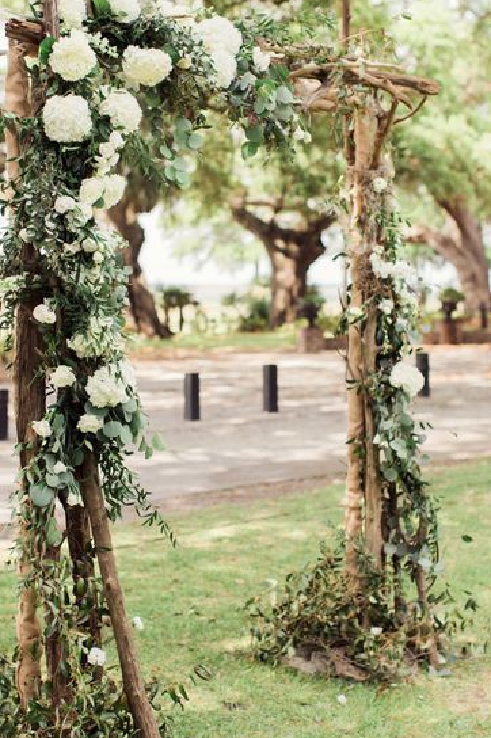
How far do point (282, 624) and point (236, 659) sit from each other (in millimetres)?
309

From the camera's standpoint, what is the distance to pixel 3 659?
4.27m

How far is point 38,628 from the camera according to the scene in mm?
4136

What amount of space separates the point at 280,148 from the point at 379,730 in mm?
2568

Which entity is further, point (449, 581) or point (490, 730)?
point (449, 581)

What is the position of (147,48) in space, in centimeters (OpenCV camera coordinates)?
(-36, -116, 411)

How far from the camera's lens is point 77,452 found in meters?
3.94

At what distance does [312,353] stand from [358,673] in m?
21.7

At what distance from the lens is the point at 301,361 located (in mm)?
24919

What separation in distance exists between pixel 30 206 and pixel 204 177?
26.0m

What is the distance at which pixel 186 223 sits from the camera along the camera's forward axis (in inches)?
1687

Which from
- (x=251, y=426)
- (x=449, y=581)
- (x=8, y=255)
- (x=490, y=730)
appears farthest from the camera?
(x=251, y=426)

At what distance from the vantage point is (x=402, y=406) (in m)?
5.72

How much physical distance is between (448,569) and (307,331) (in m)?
19.8

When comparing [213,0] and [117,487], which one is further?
[213,0]

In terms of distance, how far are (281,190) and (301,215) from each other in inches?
137

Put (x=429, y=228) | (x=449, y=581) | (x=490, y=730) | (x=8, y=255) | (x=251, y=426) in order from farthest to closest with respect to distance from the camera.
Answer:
(x=429, y=228) > (x=251, y=426) > (x=449, y=581) > (x=490, y=730) > (x=8, y=255)

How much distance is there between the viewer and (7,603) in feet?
23.0

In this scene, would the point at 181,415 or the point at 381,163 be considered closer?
the point at 381,163

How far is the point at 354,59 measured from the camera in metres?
5.42

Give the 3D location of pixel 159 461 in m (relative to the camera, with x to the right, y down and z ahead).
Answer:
(-0.92, 0.99, 12.17)

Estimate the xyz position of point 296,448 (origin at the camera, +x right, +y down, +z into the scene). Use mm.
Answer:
(580, 904, 12997)

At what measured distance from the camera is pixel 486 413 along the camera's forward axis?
1599 centimetres
